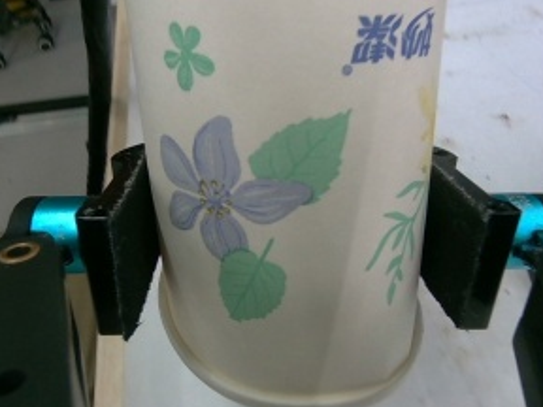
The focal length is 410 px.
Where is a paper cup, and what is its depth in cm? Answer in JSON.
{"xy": [287, 55], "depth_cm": 6.4}
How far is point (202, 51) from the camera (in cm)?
6.7
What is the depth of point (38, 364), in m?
0.050
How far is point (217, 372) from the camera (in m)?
0.093
